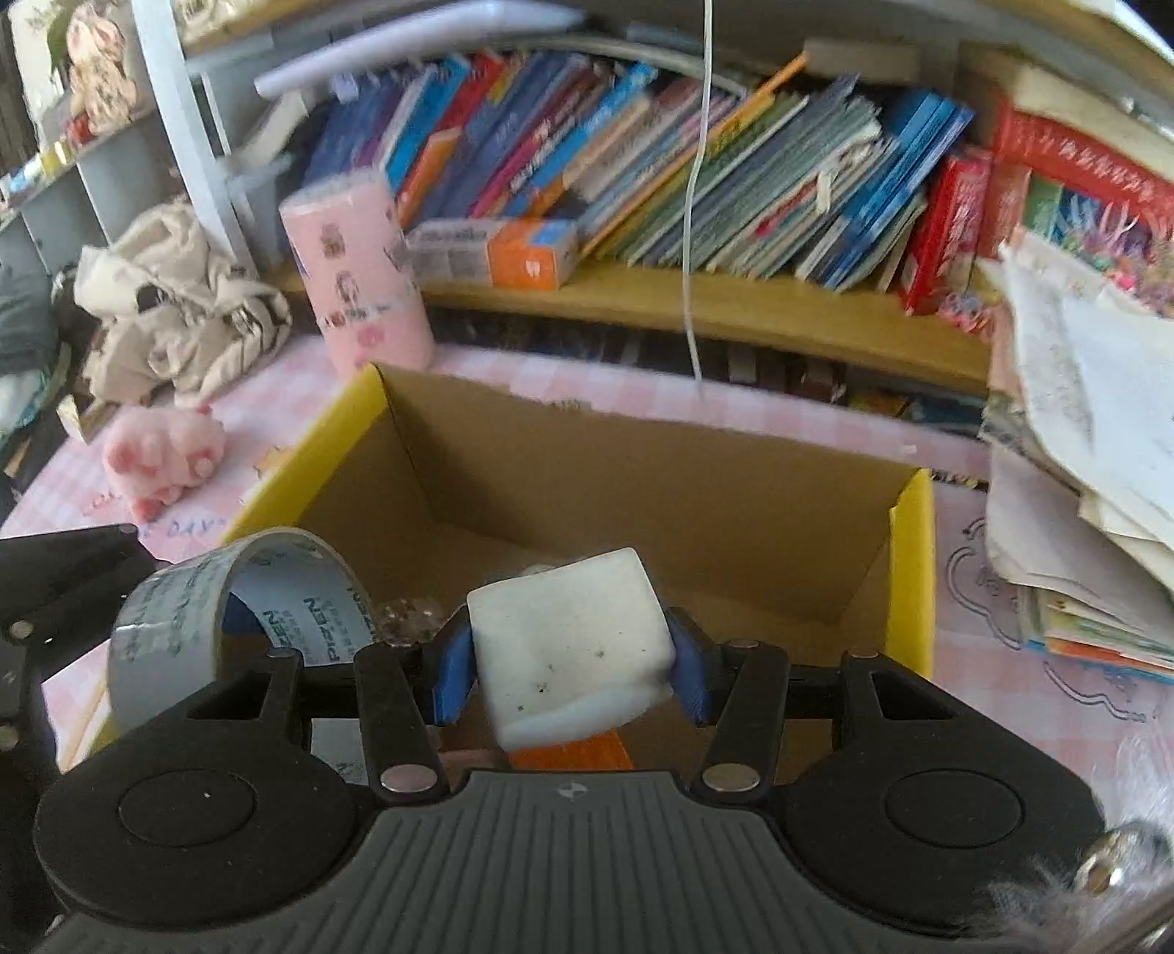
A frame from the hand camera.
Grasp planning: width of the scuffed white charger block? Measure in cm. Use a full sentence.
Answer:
The true width of the scuffed white charger block is 4.6cm.
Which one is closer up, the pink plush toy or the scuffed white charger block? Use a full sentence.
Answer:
Between the scuffed white charger block and the pink plush toy, the nearer to the camera turns out to be the scuffed white charger block.
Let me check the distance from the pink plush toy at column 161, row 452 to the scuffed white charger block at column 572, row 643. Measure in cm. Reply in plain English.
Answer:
Straight-line distance, the pink plush toy at column 161, row 452 to the scuffed white charger block at column 572, row 643: 37.4cm.
